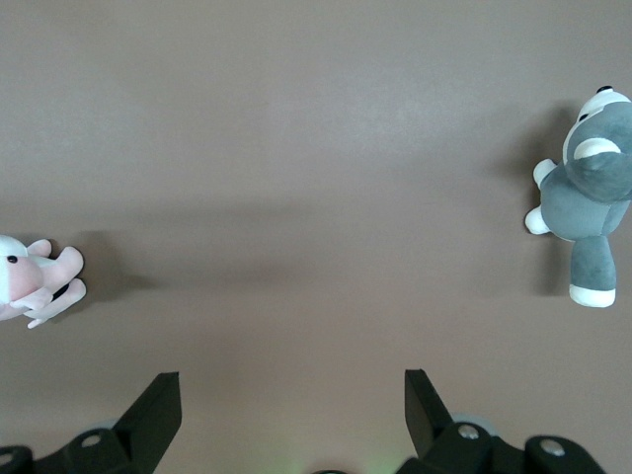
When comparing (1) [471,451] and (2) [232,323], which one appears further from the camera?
(2) [232,323]

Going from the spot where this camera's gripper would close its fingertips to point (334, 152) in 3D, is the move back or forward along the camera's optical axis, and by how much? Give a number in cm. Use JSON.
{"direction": "forward", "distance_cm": 41.2}

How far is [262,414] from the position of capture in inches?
26.55

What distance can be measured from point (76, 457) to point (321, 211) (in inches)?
20.17

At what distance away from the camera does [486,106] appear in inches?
21.80

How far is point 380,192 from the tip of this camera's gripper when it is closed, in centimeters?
45.5

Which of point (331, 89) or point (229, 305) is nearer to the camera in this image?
point (331, 89)

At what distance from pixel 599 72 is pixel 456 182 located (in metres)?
0.245

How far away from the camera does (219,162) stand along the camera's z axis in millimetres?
584

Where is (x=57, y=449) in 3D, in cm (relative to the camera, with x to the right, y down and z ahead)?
(-48.4, 39.2, 70.3)

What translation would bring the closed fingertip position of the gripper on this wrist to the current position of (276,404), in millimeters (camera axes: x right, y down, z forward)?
(-62, 232, 506)

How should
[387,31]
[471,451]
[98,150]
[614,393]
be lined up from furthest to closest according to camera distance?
1. [614,393]
2. [98,150]
3. [387,31]
4. [471,451]

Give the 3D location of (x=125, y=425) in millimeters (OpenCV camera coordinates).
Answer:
(-58, 56, 114)

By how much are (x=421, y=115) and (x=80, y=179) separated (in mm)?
535

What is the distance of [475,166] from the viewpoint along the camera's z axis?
57.3 cm

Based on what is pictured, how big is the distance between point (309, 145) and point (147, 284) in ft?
1.148

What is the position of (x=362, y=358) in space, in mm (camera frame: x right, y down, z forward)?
(75, 203, 645)

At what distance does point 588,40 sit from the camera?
0.530m

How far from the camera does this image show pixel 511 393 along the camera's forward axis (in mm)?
648

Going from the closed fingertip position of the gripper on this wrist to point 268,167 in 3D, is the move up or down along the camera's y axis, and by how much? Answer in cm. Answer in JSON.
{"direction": "up", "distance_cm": 16.8}

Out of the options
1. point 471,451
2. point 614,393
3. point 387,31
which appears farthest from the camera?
point 614,393

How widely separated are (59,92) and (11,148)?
12.2cm

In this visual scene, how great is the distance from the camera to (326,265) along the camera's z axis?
0.613 m

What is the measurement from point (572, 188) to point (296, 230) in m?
0.383

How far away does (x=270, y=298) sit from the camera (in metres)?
0.628

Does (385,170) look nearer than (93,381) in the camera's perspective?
Yes

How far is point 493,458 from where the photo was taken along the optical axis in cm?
9.7
